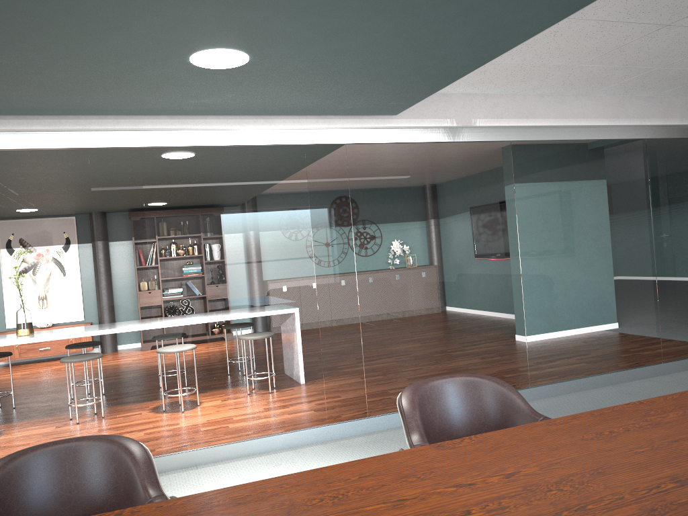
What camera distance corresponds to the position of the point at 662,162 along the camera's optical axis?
4.77 metres

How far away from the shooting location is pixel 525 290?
4314mm

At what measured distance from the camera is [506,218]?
4.27m

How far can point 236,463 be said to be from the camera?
3.49m

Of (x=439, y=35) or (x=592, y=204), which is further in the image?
(x=592, y=204)

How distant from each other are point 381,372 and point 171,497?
2.57 meters

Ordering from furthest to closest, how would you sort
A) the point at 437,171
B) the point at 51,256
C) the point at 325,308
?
1. the point at 51,256
2. the point at 437,171
3. the point at 325,308

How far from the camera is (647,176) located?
15.5ft

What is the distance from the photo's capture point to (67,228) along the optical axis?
8.59 metres

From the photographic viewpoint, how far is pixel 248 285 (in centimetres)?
363

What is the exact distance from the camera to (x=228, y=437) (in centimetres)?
357

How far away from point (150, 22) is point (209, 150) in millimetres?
1511

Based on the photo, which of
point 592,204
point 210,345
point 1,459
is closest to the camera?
point 1,459

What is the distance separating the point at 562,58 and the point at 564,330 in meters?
1.99

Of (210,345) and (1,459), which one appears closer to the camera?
(1,459)

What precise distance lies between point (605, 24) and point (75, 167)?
12.9ft

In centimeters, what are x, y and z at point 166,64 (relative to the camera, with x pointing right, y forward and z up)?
(-75, 252, 82)

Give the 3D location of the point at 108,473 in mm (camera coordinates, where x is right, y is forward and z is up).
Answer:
(-590, 1492, -539)

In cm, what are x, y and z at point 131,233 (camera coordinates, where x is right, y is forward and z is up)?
(-122, 342, 14)

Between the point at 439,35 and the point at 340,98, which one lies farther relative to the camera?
the point at 340,98

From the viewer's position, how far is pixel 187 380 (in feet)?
11.5

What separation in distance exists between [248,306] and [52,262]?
6.07m

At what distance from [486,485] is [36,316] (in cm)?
864
